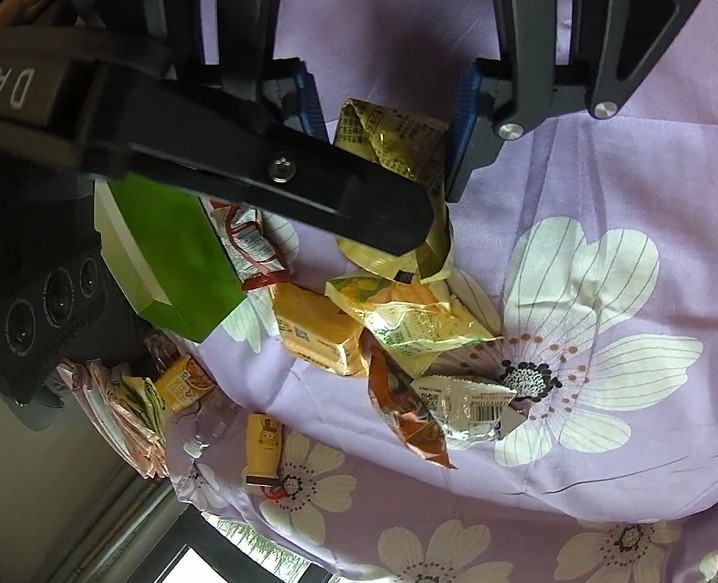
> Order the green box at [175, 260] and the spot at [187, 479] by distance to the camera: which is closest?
The green box at [175, 260]
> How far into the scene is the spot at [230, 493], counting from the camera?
~55.1 centimeters
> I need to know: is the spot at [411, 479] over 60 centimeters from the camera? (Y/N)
N
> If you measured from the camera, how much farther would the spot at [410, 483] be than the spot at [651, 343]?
~29.4 centimeters
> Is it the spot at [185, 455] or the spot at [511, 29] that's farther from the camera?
The spot at [185, 455]
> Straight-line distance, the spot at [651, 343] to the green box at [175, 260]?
~34.2 centimeters
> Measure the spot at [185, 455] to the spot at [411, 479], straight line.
~47.8 centimeters
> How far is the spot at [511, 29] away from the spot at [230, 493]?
~75.8 centimeters
